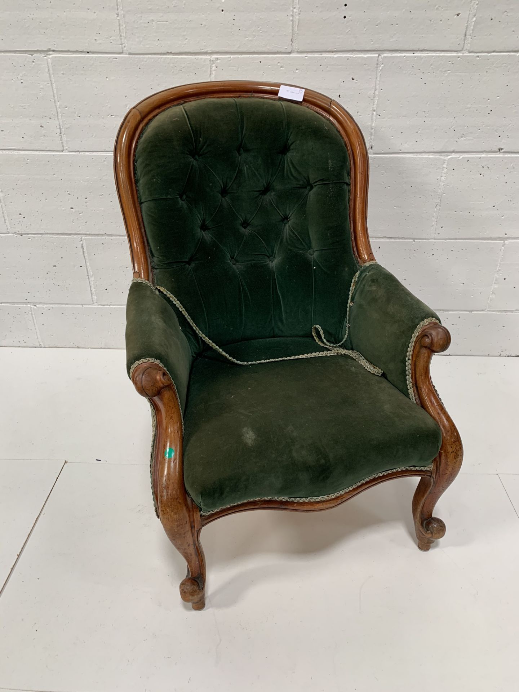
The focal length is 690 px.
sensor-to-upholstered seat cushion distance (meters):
1.33
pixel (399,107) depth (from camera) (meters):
1.84
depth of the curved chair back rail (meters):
1.61
